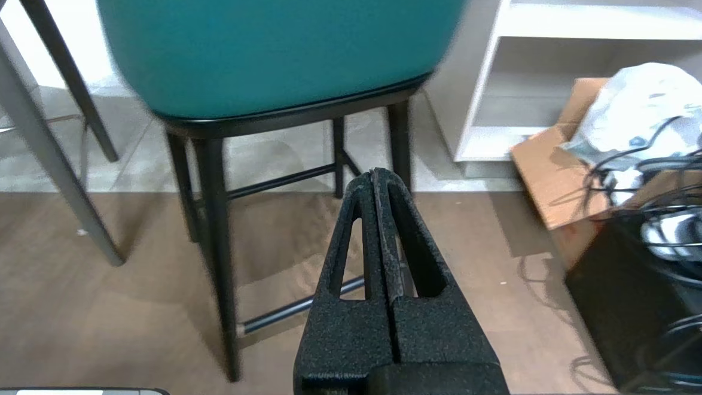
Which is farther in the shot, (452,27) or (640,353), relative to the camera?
(640,353)

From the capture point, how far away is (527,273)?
95.1 cm

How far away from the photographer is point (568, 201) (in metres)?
0.880

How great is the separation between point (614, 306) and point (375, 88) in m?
0.699

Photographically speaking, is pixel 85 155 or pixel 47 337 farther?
pixel 85 155

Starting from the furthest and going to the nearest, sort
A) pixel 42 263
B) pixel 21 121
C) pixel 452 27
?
pixel 42 263 > pixel 21 121 > pixel 452 27

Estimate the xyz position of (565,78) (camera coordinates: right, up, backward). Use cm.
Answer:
(74.5, 41.3, -134.8)

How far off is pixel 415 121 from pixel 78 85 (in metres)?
1.018

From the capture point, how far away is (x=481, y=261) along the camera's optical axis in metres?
0.968

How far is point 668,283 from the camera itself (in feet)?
2.163

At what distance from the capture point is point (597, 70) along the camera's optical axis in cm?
132.8

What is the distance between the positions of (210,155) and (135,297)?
567 millimetres

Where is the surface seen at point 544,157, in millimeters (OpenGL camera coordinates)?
(503, 105, -1010)

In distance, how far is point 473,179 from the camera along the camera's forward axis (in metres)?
1.185

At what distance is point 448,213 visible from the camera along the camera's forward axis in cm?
107.6

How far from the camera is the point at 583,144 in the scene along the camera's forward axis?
2.996ft

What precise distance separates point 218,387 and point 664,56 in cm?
143.6

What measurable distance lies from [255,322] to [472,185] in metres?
0.763

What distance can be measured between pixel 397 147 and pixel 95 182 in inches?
37.10

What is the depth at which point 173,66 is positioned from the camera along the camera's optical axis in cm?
32.0

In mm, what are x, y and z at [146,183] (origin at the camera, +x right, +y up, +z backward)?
(-593, 40, -1096)

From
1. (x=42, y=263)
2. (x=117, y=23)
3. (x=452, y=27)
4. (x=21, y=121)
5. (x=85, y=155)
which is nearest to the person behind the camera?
(x=117, y=23)

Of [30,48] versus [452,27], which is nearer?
[452,27]
